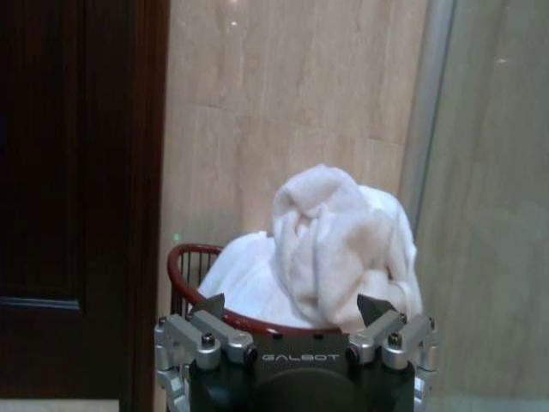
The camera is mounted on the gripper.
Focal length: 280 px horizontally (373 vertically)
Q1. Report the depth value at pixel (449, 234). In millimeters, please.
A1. 517 mm

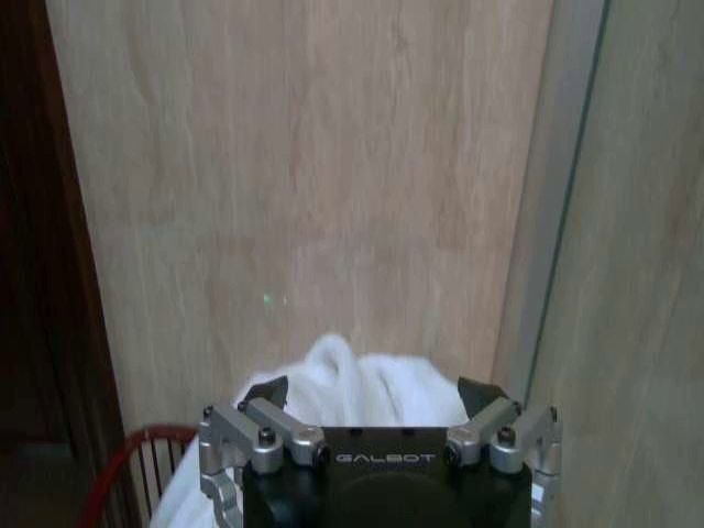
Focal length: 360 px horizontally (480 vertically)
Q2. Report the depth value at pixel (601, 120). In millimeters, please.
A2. 319 mm

